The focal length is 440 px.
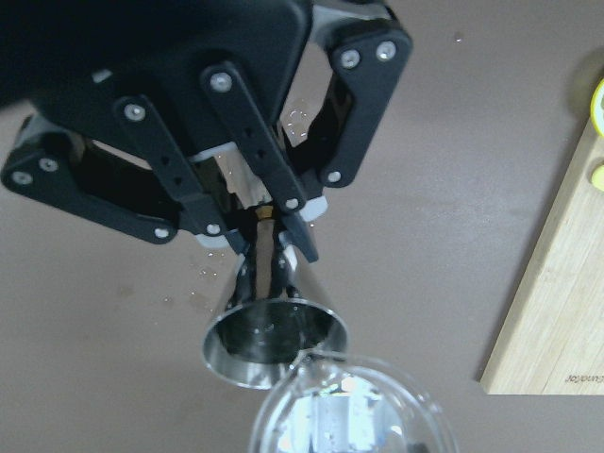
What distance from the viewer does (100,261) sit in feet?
1.121

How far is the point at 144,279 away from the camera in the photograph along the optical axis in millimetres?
354

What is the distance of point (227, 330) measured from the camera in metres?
0.145

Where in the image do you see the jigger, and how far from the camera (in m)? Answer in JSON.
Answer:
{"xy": [273, 330], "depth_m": 0.149}

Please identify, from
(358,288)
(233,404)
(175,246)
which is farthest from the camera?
(233,404)

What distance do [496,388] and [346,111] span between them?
411 millimetres

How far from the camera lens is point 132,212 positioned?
152 mm

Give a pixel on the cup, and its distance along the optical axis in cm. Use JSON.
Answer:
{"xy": [348, 406], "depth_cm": 11.9}

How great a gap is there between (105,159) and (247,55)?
0.072 m

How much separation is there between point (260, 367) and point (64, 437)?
36.6cm

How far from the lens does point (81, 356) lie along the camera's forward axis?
0.376 metres

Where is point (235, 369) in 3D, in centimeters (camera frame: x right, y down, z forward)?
(-2.3, 4.9, 14.9)

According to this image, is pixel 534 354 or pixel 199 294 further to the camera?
pixel 534 354

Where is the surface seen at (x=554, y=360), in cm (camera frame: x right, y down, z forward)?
(25.3, 13.7, 43.9)

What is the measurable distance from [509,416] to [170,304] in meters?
0.396

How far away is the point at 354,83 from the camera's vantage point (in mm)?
125

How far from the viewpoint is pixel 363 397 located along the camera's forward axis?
11.9 cm

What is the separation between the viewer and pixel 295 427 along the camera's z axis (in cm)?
11.9

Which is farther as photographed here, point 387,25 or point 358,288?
point 358,288
